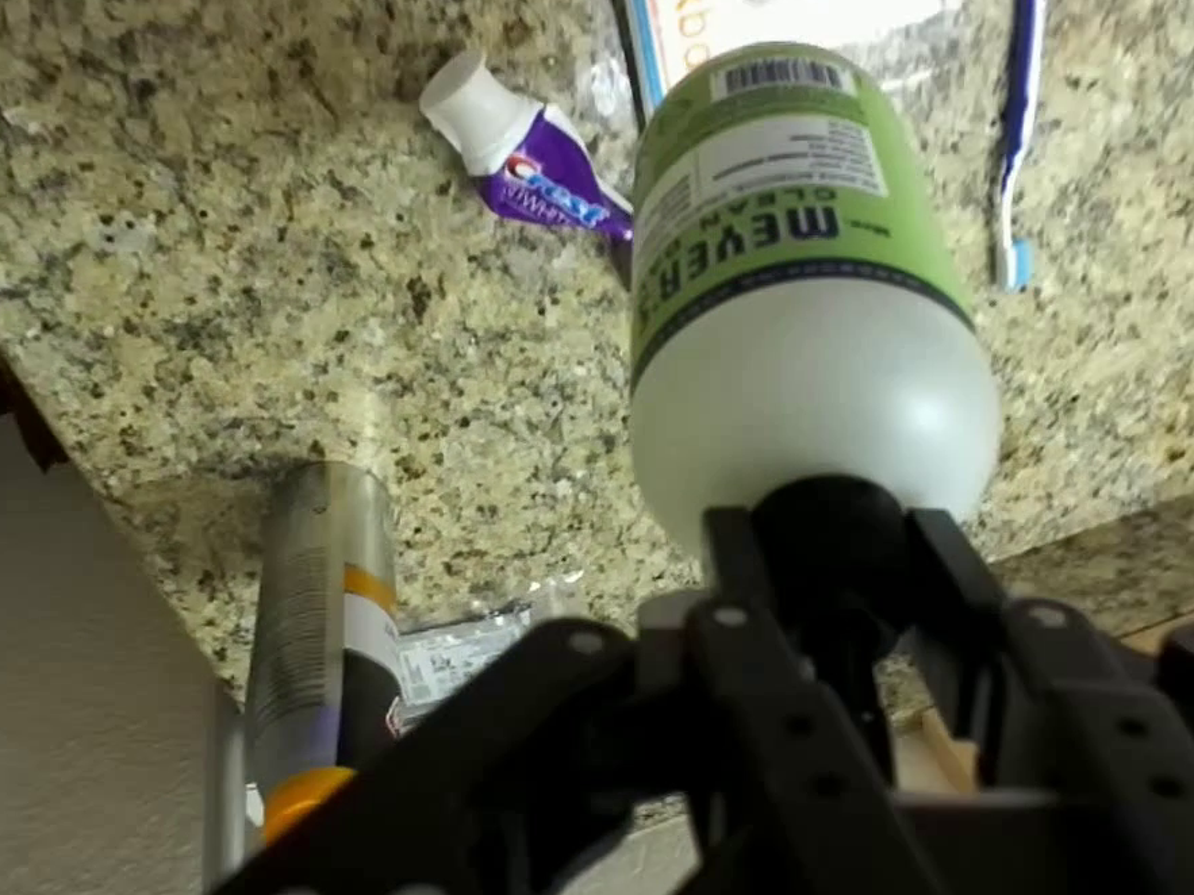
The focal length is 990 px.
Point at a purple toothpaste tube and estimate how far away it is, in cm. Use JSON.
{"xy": [556, 181], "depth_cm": 36.7}
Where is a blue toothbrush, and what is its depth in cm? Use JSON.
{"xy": [1017, 121], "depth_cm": 42.4}
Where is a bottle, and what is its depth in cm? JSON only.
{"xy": [799, 226], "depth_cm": 17.0}
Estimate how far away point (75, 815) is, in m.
0.589
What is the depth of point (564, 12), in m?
0.365
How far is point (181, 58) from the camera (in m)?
0.345
